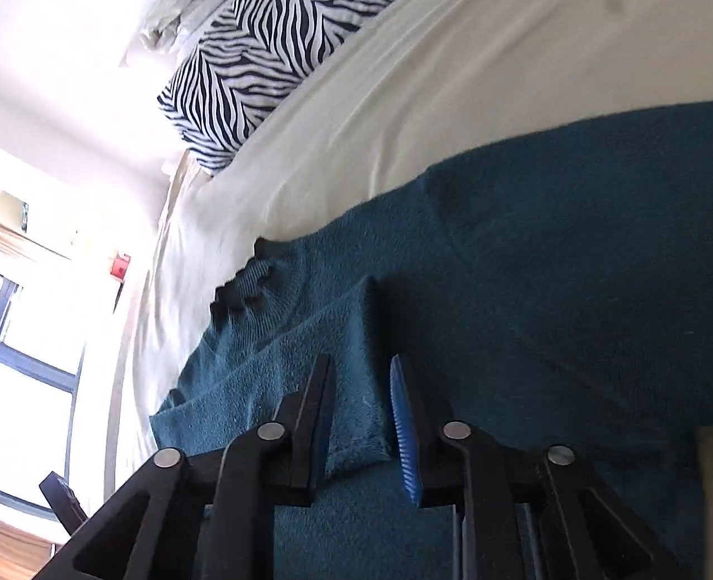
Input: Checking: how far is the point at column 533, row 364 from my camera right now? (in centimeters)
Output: 11.2 centimeters
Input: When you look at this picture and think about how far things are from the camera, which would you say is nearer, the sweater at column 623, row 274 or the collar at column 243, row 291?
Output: the sweater
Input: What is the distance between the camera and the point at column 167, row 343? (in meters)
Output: 0.463 meters
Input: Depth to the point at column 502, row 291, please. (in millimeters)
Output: 132 millimeters
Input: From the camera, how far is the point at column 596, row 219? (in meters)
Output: 0.108 meters
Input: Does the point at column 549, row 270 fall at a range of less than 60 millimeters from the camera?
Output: no
